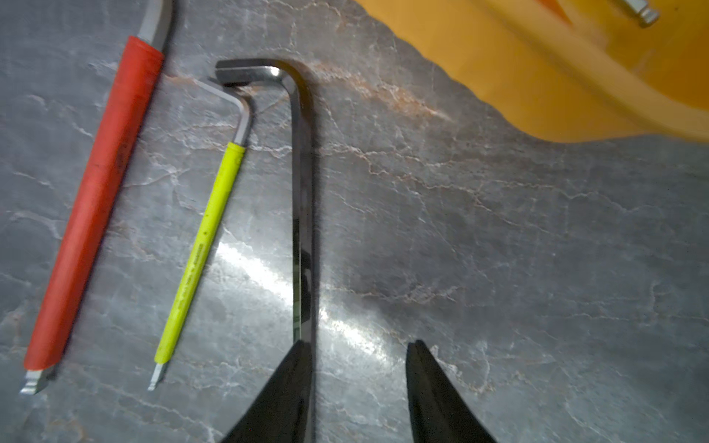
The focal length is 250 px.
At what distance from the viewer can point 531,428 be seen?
13.3 centimetres

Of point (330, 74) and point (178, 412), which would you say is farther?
point (178, 412)

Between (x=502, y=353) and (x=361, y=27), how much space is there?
0.563ft

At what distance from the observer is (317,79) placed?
0.415 ft

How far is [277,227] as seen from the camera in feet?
0.44

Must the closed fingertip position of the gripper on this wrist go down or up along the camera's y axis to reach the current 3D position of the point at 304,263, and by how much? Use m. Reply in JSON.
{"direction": "up", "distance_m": 0.028}

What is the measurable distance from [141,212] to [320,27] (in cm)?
13.4

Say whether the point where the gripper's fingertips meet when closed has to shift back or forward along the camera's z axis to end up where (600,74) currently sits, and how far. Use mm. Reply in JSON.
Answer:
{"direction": "back", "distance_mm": 38}

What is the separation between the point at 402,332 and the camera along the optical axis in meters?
0.13

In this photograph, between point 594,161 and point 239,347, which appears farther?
point 239,347

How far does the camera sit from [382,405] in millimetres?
137

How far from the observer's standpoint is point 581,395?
0.13 metres

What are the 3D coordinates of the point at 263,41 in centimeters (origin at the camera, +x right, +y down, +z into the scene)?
(-4.7, -8.4, 12.7)

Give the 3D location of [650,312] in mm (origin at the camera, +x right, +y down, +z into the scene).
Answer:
(148, 45, 124)

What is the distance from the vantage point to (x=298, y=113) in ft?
0.39

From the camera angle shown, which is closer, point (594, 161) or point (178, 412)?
point (594, 161)

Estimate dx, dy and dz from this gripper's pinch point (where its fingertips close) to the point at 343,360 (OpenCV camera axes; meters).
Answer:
(-0.007, 0.023, 0.042)

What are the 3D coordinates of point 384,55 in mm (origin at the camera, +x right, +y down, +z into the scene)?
(14, -75, 123)

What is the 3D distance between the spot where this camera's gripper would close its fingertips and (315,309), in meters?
0.05

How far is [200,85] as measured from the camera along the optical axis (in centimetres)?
12.6

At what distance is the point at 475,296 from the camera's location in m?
0.13

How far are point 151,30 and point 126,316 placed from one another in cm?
14.5

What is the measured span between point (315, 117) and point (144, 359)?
163 mm

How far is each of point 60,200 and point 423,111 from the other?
0.21 meters

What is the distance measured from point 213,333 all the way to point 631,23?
9.92 inches
